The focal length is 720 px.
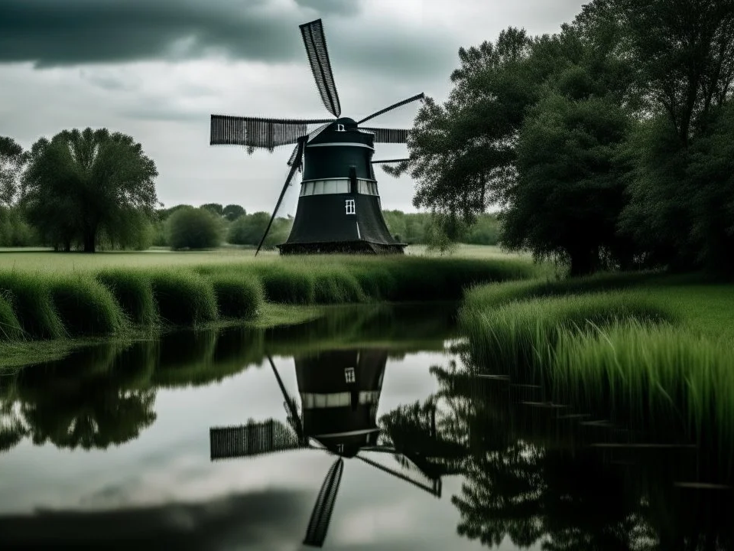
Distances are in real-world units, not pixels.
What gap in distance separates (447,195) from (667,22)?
13.7 meters

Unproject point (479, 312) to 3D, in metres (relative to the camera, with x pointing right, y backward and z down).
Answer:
(2.30, -14.80, 0.76)

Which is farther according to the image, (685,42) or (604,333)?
(685,42)

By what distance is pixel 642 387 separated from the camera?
26.1 ft

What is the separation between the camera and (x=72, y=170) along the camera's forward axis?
4628 cm

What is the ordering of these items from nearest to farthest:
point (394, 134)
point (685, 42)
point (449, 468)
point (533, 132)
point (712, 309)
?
point (449, 468)
point (712, 309)
point (685, 42)
point (533, 132)
point (394, 134)

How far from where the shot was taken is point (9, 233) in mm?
61705

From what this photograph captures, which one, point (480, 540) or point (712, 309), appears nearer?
point (480, 540)

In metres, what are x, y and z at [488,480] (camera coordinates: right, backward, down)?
(1.07, -6.38, 1.81)

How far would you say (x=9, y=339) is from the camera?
41.5ft

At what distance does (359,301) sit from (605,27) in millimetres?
13694

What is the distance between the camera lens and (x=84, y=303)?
15.2 meters

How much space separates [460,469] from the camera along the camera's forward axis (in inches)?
266

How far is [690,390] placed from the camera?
7.02 metres

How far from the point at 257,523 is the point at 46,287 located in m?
10.3

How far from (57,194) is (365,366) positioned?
38723mm

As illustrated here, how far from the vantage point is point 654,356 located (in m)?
7.63

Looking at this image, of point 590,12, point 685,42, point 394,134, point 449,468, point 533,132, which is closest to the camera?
point 449,468

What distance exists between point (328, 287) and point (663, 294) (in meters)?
13.6

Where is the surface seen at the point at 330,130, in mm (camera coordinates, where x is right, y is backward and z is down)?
(-1847, -36111, -7327)

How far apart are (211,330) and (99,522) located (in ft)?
42.5

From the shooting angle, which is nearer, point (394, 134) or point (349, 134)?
point (349, 134)

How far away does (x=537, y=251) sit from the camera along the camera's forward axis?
25.1m
